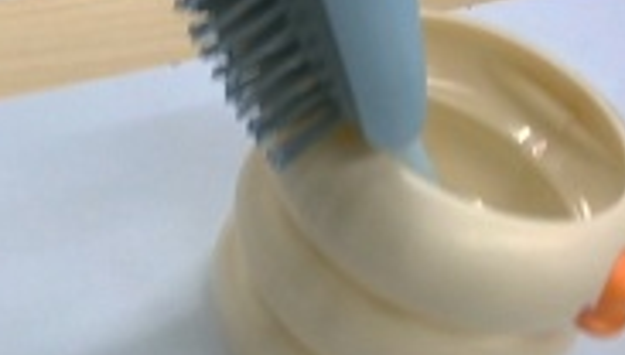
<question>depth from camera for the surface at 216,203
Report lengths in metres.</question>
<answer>0.283 metres</answer>
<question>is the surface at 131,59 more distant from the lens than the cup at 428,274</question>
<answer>yes</answer>
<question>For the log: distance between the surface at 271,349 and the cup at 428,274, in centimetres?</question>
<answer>6.6 centimetres</answer>
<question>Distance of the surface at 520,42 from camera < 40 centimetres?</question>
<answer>yes</answer>
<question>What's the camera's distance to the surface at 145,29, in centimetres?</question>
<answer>37.6 centimetres</answer>
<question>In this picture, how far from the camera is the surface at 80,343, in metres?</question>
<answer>0.226 metres</answer>
